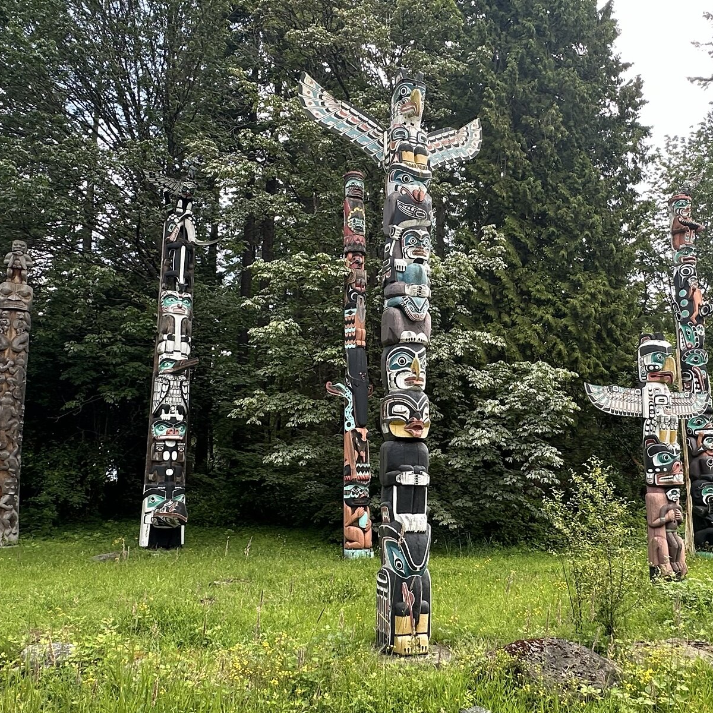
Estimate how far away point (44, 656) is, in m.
4.070
